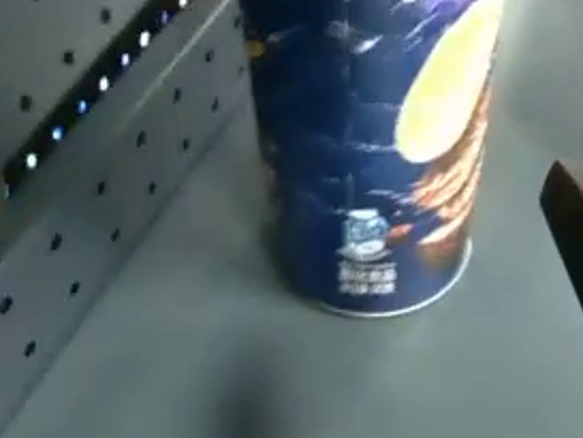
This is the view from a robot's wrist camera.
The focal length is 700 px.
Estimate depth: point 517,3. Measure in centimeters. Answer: 34.3 centimeters
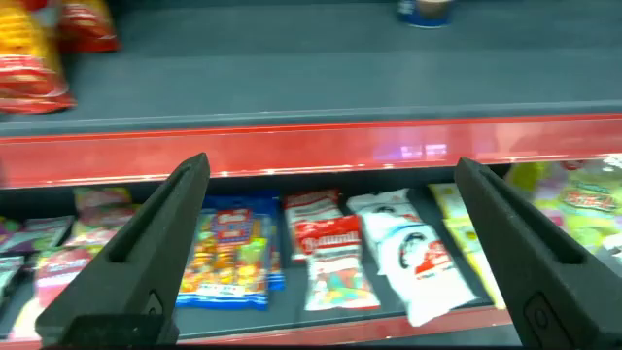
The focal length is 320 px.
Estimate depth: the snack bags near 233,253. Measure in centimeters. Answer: 51.6 centimeters
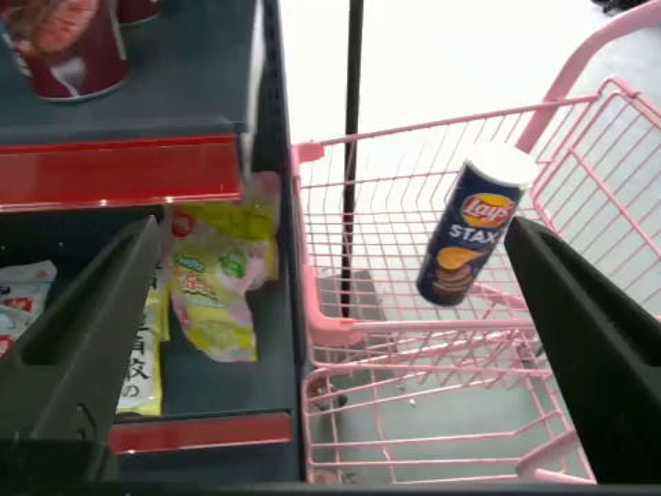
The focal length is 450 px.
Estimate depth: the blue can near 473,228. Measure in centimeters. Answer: 44.2 centimeters
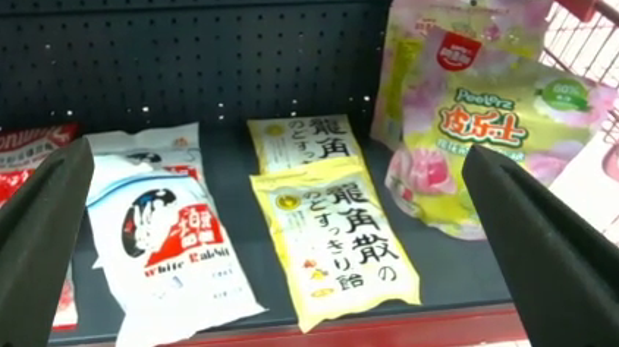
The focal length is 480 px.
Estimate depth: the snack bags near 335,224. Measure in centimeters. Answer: 43.6 centimeters
